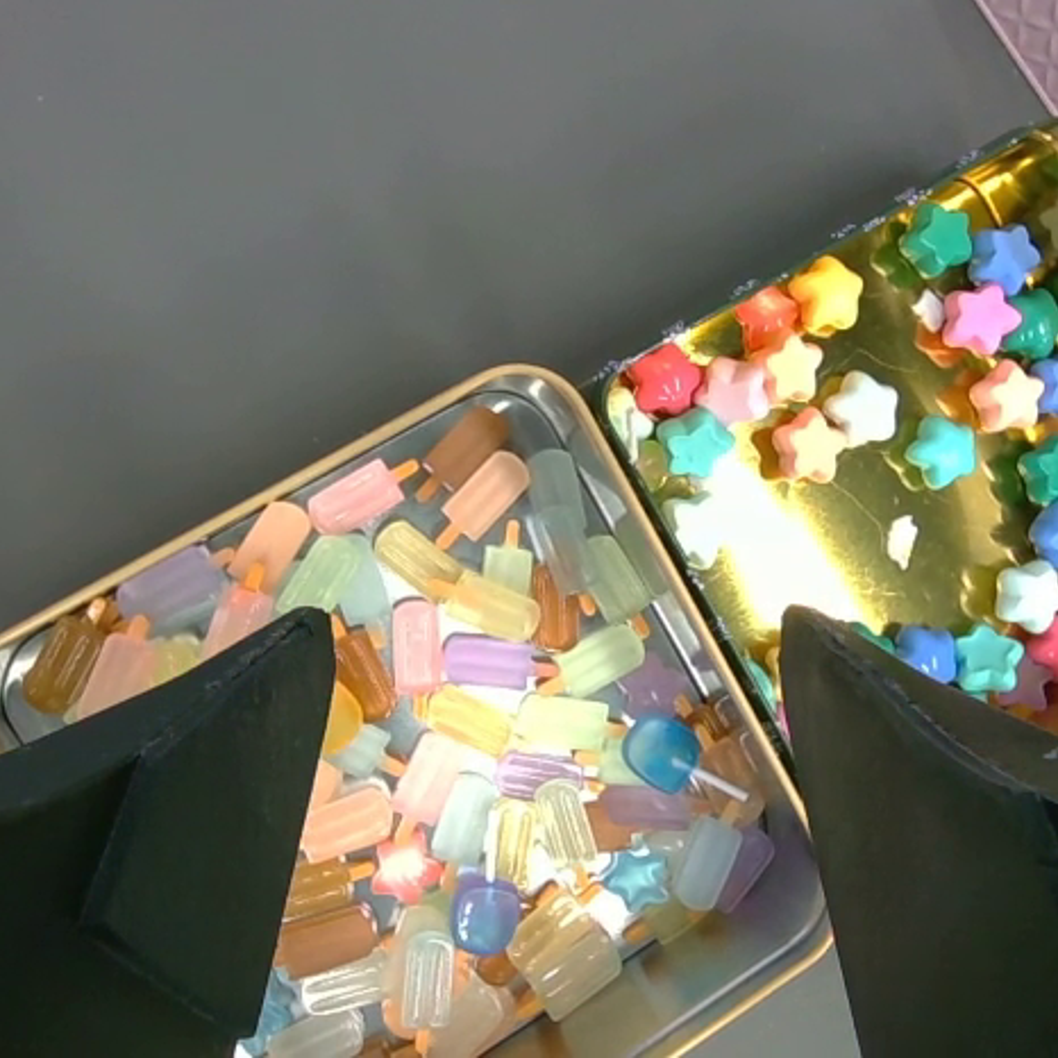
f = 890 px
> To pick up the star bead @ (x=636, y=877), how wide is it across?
In reality, the star bead @ (x=636, y=877) is 0.8 inches wide.
